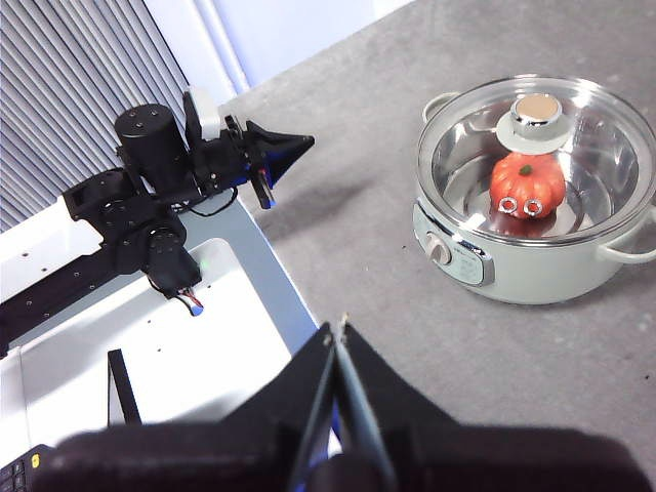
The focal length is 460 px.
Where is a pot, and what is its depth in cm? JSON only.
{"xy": [551, 258], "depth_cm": 43.7}
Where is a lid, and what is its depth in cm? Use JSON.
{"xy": [520, 146], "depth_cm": 45.4}
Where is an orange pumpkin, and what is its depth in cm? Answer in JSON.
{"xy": [527, 183], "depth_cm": 50.1}
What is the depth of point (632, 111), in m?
0.485
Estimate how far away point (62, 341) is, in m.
0.640
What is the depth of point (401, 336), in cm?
54.7
